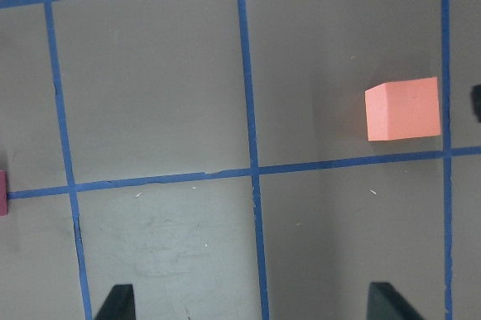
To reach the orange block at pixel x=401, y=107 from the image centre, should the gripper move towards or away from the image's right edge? towards
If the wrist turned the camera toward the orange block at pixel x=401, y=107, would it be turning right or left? right
